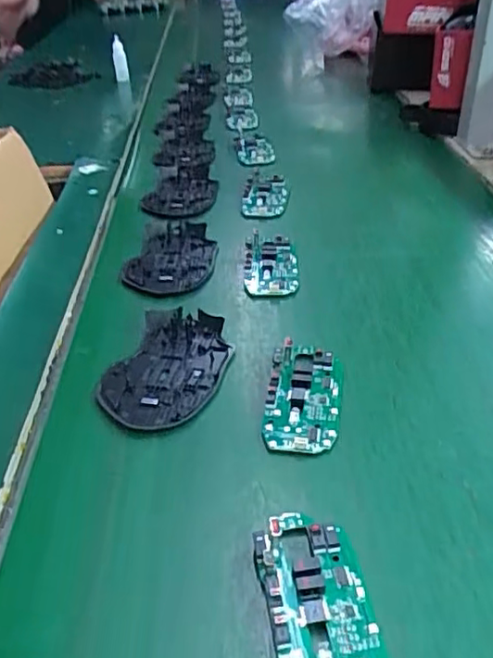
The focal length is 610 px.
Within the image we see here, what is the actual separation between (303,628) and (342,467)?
0.100m

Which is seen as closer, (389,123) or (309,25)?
(389,123)

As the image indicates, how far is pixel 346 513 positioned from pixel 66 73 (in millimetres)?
725

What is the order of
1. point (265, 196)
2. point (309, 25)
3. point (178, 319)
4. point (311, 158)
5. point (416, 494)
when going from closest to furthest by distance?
1. point (416, 494)
2. point (178, 319)
3. point (265, 196)
4. point (311, 158)
5. point (309, 25)

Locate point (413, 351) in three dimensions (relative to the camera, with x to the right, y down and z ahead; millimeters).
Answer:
(115, 16, 419)

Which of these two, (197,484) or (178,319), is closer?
(197,484)

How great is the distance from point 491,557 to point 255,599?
11.6cm

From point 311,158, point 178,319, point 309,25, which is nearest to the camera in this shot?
point 178,319

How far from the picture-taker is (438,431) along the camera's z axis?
0.357m

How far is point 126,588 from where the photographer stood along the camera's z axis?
0.287 m

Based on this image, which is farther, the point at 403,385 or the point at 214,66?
the point at 214,66

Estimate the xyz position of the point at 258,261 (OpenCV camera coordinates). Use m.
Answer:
(0.010, -0.055, 0.506)

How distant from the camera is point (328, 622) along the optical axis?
264 millimetres

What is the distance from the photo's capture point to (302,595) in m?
0.271

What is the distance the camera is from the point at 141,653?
25.9cm

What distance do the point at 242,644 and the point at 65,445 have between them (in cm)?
16.3

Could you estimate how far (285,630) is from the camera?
0.850ft

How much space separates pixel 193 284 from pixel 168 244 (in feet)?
0.204

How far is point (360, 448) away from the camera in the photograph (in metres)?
0.352

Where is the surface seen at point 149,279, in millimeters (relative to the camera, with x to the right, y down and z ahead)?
(-77, -39, 490)

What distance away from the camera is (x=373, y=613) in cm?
26.8

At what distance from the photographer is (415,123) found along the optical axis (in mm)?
724

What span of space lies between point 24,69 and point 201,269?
1.592ft
